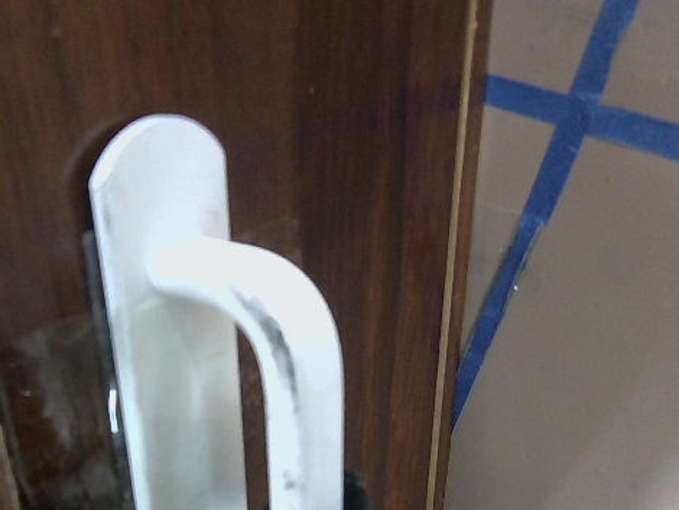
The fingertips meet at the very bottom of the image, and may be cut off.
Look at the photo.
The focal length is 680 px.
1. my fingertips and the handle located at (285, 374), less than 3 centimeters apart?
No
